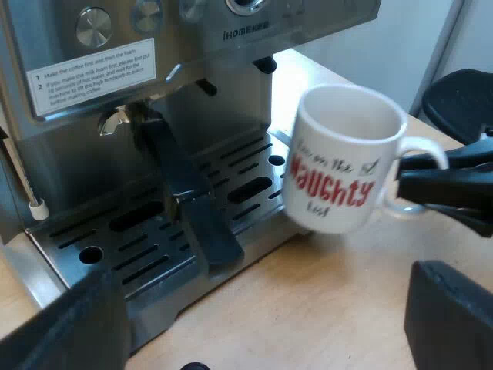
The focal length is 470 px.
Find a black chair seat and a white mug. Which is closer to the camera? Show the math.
Black chair seat: at (454, 100), depth ≈ 112.9 cm
White mug: at (339, 162), depth ≈ 34.2 cm
Depths: 34.2 < 112.9
Answer: white mug
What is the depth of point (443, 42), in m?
1.339
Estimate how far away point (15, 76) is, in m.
0.211
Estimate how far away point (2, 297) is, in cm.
41.6
